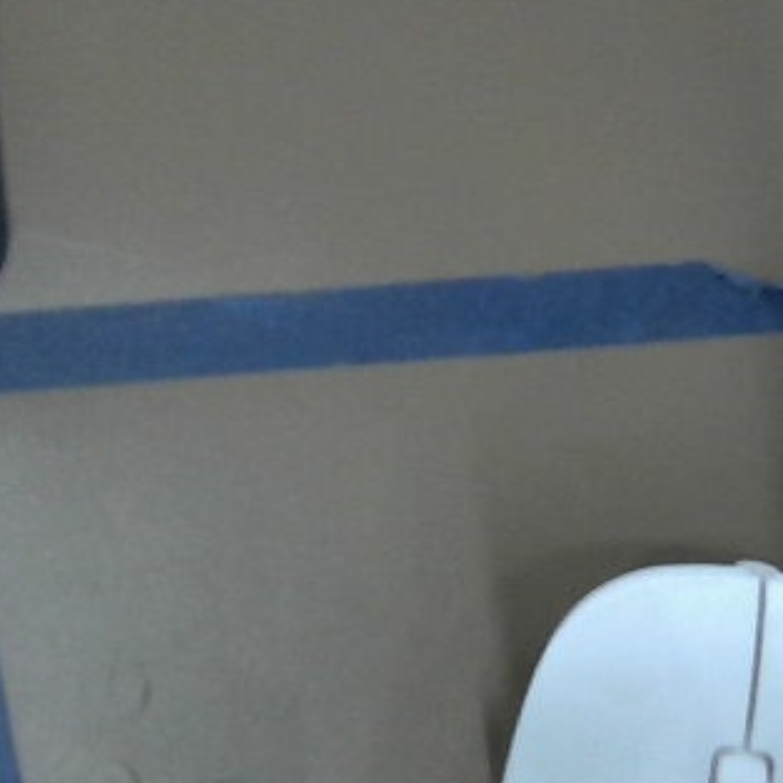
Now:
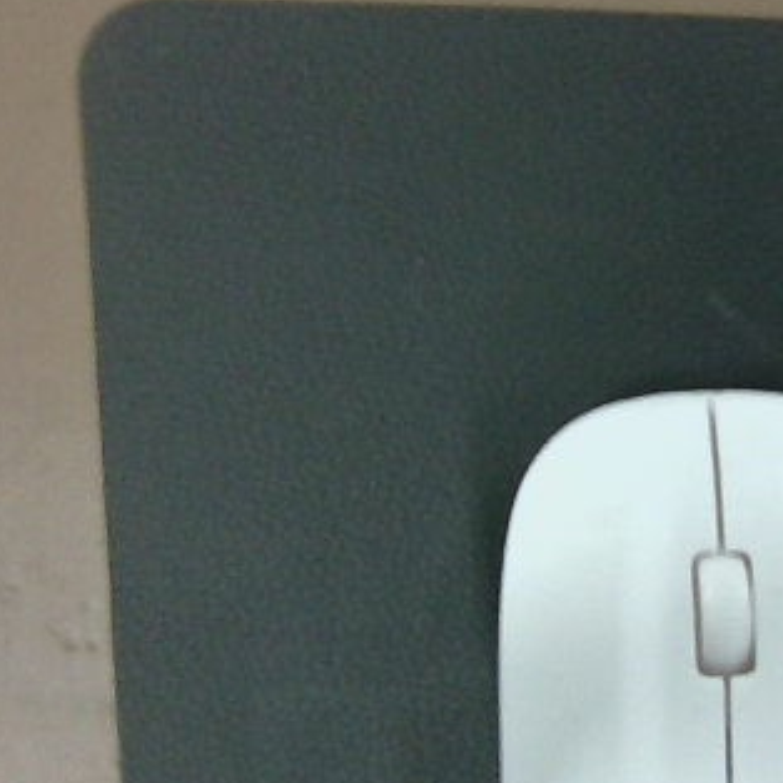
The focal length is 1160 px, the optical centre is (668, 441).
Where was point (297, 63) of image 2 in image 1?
out of view
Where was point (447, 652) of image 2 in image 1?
out of view
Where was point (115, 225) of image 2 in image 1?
out of view
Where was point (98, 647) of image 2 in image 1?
out of view
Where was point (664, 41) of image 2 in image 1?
out of view
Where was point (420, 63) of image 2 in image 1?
out of view
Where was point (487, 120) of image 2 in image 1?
out of view
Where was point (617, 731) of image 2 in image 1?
out of view
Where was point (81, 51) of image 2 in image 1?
out of view
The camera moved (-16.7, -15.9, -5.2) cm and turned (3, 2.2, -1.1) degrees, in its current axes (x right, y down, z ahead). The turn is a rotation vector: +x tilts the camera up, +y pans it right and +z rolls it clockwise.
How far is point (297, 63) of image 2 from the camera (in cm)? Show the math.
Match in image 1: out of view, so can't triangulate
Estimated depth ≈ 15.2 cm
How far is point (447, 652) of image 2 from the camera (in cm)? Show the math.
Match in image 1: out of view, so can't triangulate
Estimated depth ≈ 16.7 cm
